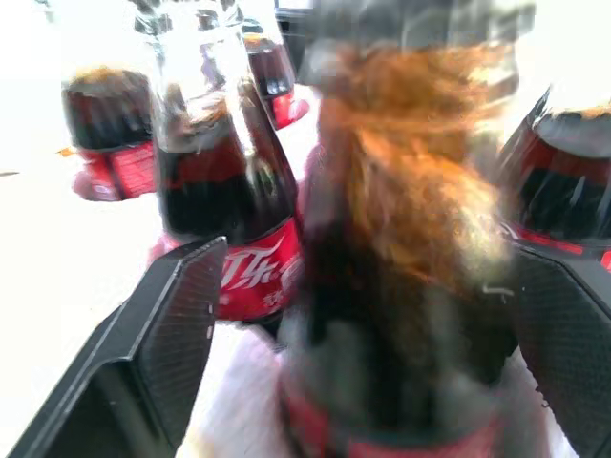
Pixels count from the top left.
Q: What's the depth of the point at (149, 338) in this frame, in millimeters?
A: 61 mm
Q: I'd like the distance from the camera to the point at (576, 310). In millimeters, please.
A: 67 mm
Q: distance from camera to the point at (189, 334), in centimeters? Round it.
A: 7 cm
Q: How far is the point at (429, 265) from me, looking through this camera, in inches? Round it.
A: 3 in
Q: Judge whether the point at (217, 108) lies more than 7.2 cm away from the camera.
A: yep
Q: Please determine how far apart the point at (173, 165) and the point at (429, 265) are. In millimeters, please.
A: 87 mm
